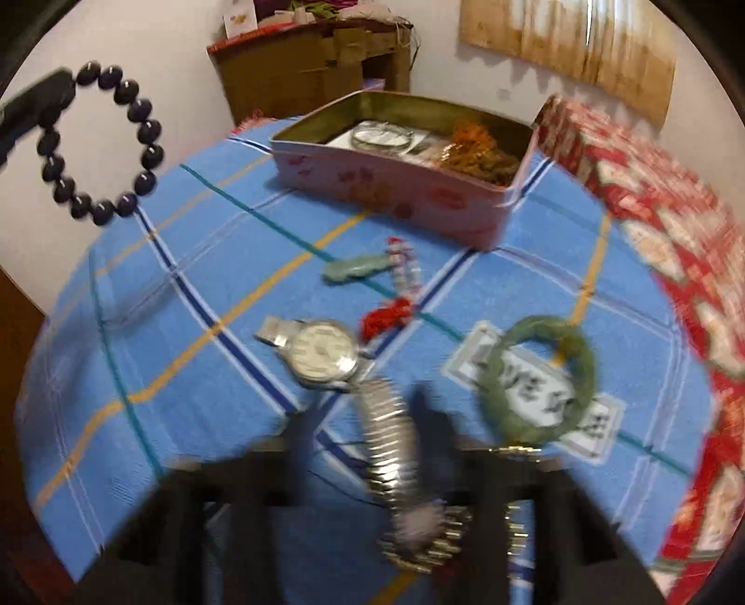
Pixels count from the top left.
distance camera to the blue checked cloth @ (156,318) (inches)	5.8
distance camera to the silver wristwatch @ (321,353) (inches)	5.0
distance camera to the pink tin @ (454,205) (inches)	5.8
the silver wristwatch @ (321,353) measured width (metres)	0.032
